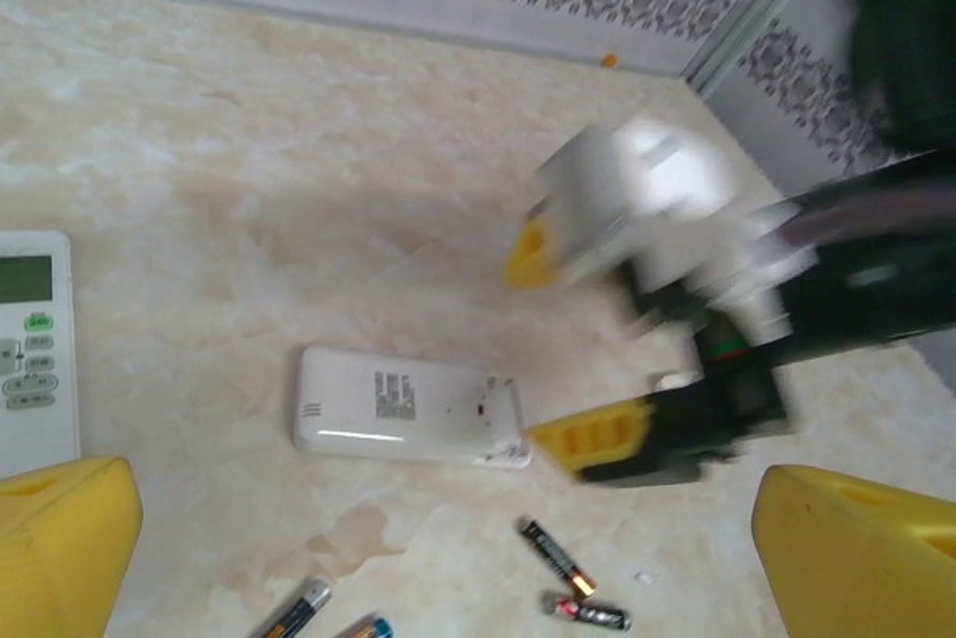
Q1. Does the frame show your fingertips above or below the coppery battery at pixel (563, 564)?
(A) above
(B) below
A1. A

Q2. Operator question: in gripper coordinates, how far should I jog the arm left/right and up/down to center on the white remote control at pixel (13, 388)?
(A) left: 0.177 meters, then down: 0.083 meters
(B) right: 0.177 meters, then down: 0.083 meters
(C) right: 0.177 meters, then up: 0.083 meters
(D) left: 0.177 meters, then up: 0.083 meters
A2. A

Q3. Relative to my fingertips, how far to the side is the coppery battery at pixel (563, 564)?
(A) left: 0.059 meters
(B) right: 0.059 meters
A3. B

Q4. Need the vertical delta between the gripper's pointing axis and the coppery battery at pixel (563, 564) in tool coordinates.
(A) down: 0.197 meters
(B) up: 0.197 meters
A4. A

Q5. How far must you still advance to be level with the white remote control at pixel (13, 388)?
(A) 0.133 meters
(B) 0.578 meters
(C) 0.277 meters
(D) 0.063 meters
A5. A

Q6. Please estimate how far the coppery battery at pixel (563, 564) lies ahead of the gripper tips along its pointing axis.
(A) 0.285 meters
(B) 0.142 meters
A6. B

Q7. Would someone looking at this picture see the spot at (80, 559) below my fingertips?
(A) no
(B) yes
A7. B

